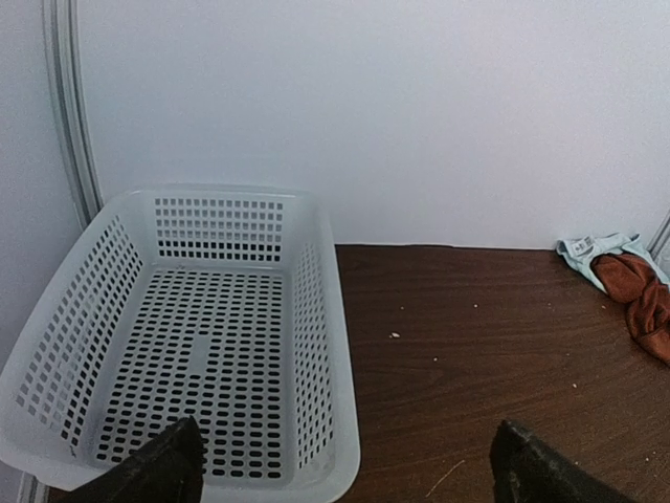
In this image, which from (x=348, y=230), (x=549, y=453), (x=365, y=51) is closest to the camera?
(x=549, y=453)

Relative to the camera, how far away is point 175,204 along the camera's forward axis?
15.64 inches

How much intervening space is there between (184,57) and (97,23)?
125 mm

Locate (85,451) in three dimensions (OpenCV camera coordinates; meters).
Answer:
(-0.225, 0.164, 0.219)

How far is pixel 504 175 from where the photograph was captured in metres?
0.50

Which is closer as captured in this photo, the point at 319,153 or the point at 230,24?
the point at 230,24

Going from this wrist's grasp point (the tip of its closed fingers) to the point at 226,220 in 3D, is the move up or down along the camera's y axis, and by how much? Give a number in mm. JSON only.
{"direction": "up", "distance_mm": 104}

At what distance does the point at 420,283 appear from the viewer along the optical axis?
48.4 centimetres

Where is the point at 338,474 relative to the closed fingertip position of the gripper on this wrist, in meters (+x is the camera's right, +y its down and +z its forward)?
(-0.004, 0.067, 0.081)

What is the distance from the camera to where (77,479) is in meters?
0.14

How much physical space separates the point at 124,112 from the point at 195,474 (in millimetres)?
434

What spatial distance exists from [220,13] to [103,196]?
0.976 feet

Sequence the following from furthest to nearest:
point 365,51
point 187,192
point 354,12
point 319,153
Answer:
point 319,153
point 187,192
point 365,51
point 354,12

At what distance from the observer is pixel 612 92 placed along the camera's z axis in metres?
0.42

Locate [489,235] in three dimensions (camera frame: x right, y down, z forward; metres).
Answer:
(0.251, -0.046, 0.572)

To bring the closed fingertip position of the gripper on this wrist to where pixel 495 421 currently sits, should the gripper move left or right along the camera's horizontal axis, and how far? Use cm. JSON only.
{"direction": "right", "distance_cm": 16.1}

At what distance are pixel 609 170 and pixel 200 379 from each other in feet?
2.39

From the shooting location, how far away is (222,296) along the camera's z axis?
40.6cm

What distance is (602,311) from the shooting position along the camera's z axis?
1.623 feet

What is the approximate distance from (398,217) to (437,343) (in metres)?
0.20

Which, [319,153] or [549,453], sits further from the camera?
[319,153]

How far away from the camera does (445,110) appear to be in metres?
0.42

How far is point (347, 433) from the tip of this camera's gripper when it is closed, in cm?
11.5

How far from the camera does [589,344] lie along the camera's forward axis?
43.0 centimetres

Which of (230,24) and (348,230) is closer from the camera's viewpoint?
(230,24)

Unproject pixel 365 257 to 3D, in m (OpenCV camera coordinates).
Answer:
(0.032, -0.007, 0.513)

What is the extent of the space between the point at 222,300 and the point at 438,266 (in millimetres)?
313
